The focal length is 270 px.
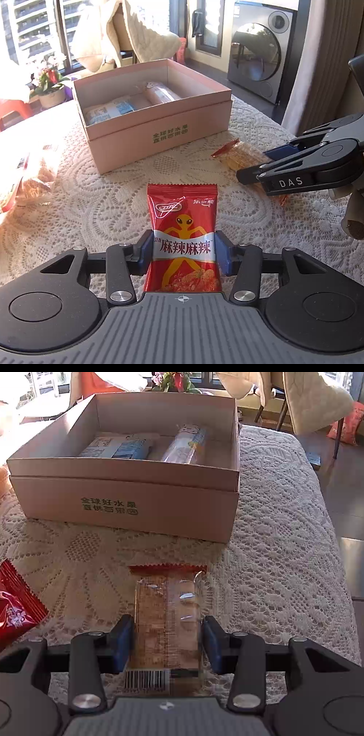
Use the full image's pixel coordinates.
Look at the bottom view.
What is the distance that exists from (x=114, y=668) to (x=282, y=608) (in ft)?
0.441

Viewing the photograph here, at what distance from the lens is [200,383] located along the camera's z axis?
1900mm

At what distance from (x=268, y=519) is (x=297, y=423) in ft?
4.492

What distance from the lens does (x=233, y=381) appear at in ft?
5.360

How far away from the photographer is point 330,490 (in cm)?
130.0

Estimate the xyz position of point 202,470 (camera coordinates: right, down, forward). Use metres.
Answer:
(0.014, -0.057, 0.179)

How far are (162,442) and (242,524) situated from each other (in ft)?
0.563

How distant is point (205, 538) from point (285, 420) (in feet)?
5.614

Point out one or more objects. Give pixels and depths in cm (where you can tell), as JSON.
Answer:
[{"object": "open pink box", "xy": [127, 505], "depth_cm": 20.7}, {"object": "flower pot", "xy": [176, 374], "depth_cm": 159.7}, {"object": "clear tube pack", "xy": [187, 444]}, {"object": "clear-wrapped biscuit packet", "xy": [167, 603]}, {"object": "blanket-draped chair", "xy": [284, 378], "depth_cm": 113.1}, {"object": "blue-white packet", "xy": [120, 449], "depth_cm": 29.7}]

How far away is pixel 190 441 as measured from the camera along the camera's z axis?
0.279 metres

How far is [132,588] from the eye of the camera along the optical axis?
0.193m

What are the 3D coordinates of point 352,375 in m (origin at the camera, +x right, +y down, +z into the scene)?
(1.596, -1.623, 1.703)

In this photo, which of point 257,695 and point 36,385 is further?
point 36,385

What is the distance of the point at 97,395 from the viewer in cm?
32.1

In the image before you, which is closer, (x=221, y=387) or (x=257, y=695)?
(x=257, y=695)

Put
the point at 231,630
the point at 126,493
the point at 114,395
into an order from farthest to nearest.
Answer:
the point at 114,395 → the point at 126,493 → the point at 231,630

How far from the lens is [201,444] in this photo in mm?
287

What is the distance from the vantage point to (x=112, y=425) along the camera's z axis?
34.9 cm
